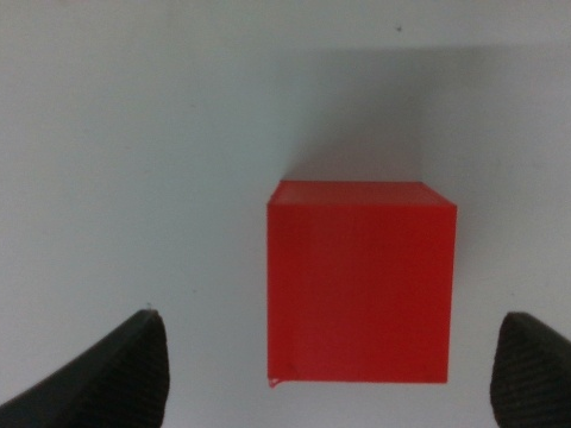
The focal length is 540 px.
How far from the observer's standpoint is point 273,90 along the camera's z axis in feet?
0.61

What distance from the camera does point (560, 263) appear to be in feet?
0.63

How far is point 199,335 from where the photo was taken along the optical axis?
205 mm

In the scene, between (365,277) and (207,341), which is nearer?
(365,277)

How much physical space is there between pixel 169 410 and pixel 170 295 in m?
0.05

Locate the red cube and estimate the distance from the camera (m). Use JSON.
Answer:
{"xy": [358, 283], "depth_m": 0.145}

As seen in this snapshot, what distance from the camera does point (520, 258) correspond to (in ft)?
0.63

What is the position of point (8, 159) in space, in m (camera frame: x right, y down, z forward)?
(-0.098, -0.019, 0.194)

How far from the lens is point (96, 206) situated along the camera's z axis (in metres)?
0.20

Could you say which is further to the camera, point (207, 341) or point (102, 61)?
point (207, 341)

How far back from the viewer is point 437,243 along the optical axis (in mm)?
143

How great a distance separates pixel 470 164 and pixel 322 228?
2.86 inches

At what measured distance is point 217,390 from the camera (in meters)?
0.21

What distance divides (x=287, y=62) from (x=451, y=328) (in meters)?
0.11

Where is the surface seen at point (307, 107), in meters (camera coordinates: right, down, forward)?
(0.008, -0.037, 0.185)

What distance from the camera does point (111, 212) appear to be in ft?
0.65

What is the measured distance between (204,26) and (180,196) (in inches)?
2.32
